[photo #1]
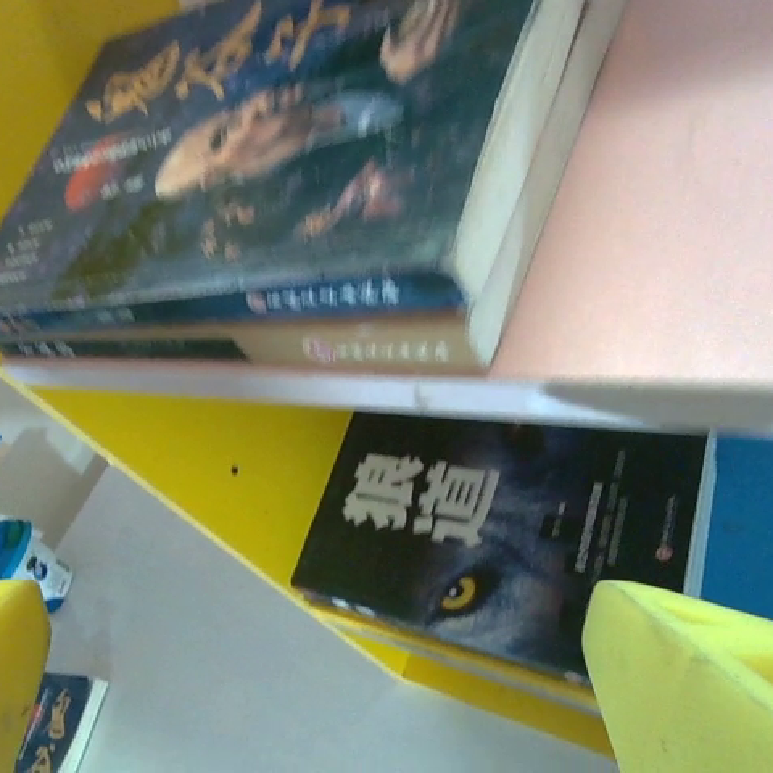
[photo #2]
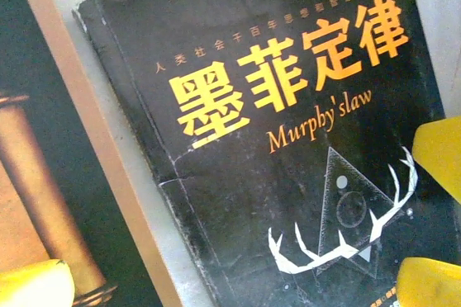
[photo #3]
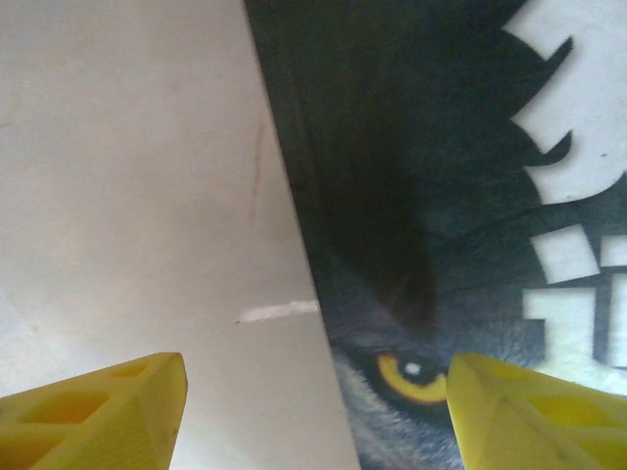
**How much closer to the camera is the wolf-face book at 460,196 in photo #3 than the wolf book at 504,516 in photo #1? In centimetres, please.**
26.1 cm

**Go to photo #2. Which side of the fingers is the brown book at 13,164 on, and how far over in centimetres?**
left 6.6 cm

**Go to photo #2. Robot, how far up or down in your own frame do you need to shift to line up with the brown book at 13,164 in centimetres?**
up 2.8 cm

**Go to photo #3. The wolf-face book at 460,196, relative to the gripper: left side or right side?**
right

